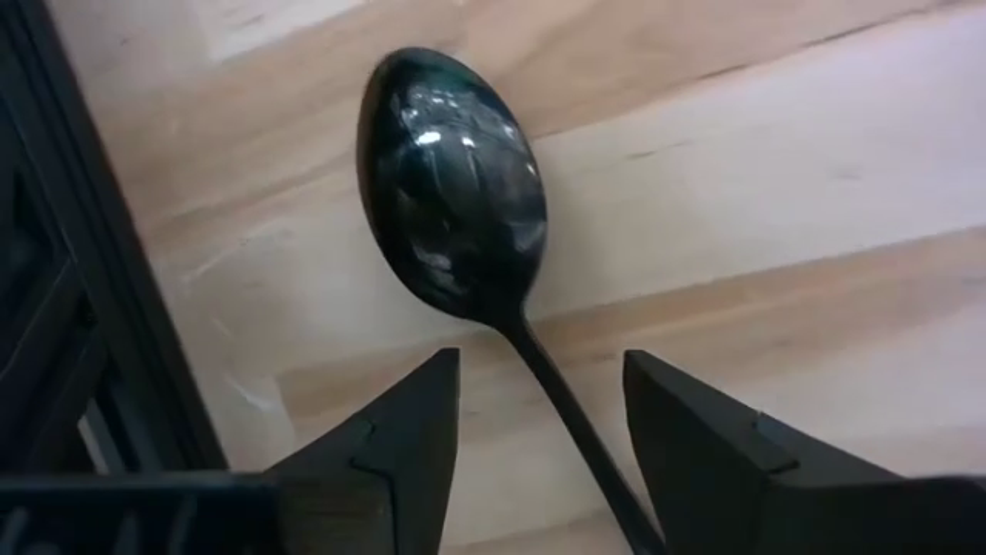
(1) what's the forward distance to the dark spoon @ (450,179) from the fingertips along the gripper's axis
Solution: 0.5 inches
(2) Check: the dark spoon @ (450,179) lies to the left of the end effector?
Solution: yes
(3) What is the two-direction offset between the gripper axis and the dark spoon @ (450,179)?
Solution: 0.8 inches left, then 1.5 inches up
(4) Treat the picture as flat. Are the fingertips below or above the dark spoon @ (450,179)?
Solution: below
